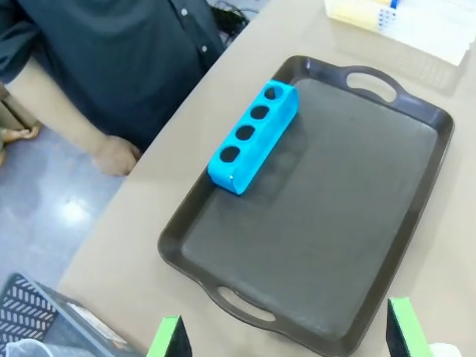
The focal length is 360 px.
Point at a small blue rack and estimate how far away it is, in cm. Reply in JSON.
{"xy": [243, 152], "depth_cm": 46.5}
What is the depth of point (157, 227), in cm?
51.5
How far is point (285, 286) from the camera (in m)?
0.451
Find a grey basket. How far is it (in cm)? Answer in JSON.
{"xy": [28, 310], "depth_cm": 42.6}
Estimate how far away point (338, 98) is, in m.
0.544
